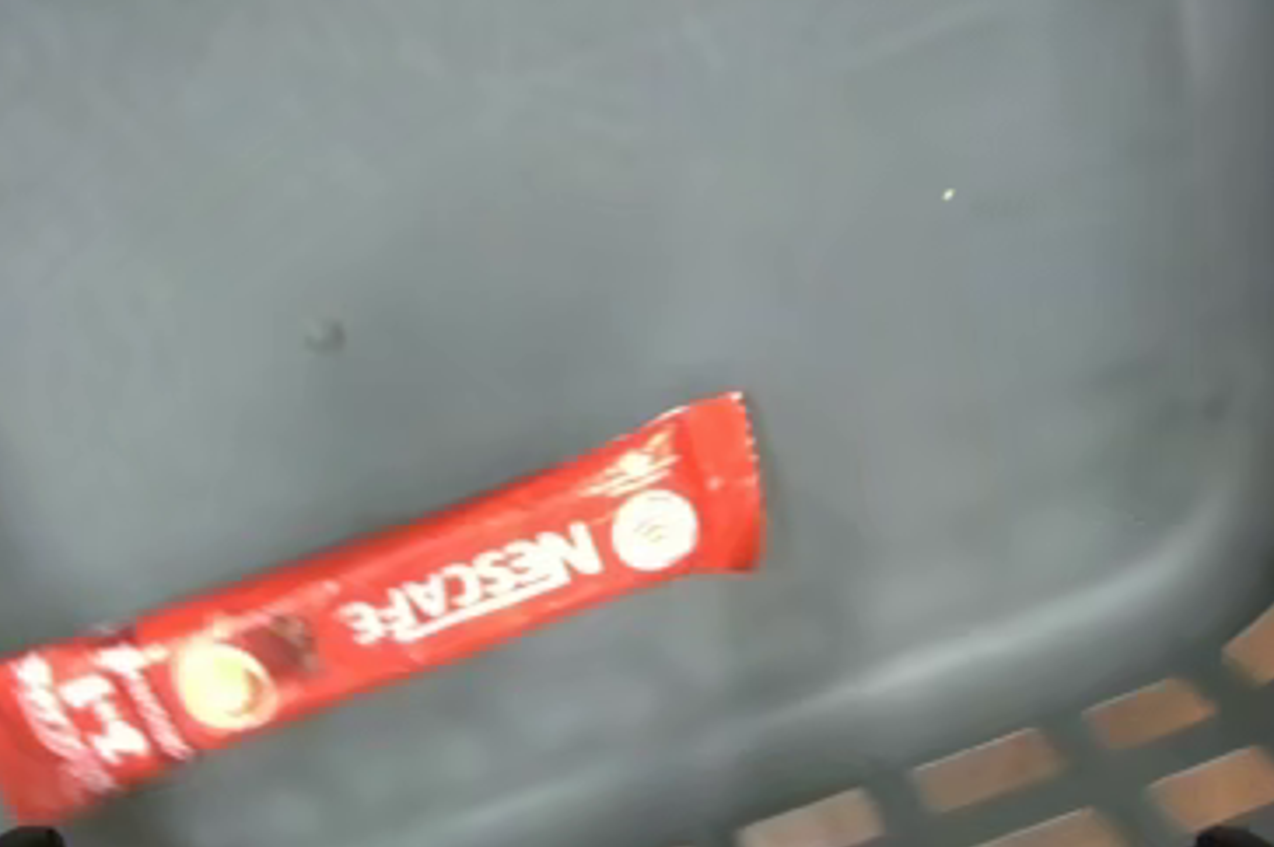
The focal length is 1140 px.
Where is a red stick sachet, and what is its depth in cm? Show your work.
Position in the image: (85, 712)
Edge pixels: (339, 547), (388, 682)
Size in pixels = √((388 − 339)² + (682 − 547)²) = 144 px
Real size ≈ 2.8 cm
Distance from the camera = focal length × real size ÷ size in pixels = 1140 × 2.8 ÷ 144 = 22.2 cm
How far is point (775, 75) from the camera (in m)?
0.195
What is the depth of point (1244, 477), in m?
0.230
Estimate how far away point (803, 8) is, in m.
0.192
